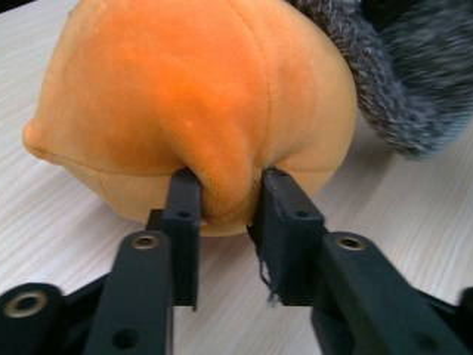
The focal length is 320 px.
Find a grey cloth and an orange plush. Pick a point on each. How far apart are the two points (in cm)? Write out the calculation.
Grey cloth: pixel (430, 67), depth ≈ 13.4 cm
Orange plush: pixel (204, 85), depth ≈ 8.4 cm
Difference across the image ≈ 9.8 cm
Depth difference = 13.4 − 8.4 = 5.0 cm
Distance = √(difference across the image² + depth difference²) = √(9.8² + 5.0²) = 11.0 cm
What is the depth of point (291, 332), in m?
0.136
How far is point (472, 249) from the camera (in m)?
0.157
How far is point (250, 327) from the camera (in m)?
0.138
